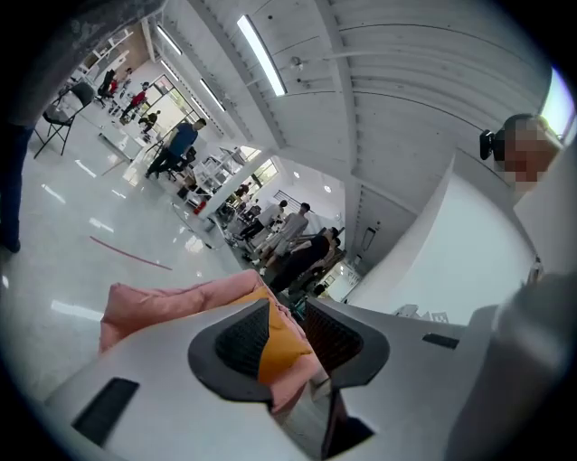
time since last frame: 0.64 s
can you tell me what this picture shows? a tilted wide-angle view from a gripper with dark jaws near something soft in pink and orange-yellow, with several people around a big bright room behind it.
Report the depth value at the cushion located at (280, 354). 0.41 meters.
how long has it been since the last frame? 0.64 s
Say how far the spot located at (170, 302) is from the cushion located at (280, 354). 0.50 meters.
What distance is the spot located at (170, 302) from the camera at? 0.43 meters.
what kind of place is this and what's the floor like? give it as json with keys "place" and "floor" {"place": "large indoor workspace", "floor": "shiny light grey"}
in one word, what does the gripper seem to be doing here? grasping
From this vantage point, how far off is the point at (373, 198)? 2.29 meters.
